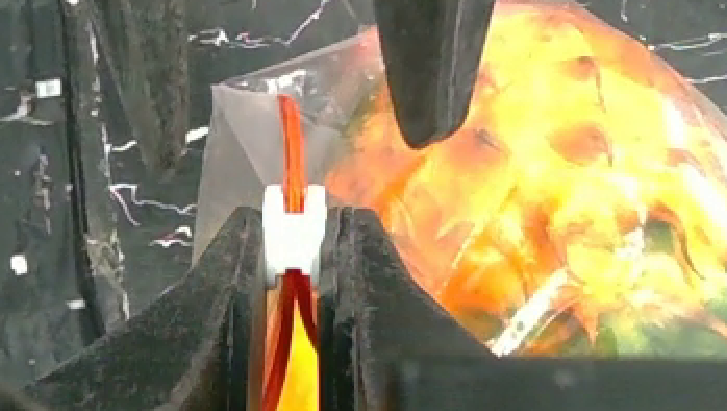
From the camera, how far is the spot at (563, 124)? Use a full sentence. In camera coordinates, the spot at (563, 124) has a depth of 0.179 m.
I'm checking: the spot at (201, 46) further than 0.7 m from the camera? Nope
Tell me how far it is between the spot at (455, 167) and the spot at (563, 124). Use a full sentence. The actual distance between the spot at (455, 167) and the spot at (563, 124) is close to 0.024 m.
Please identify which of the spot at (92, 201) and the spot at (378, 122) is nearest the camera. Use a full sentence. Between the spot at (92, 201) and the spot at (378, 122), the lens is nearest to the spot at (378, 122).
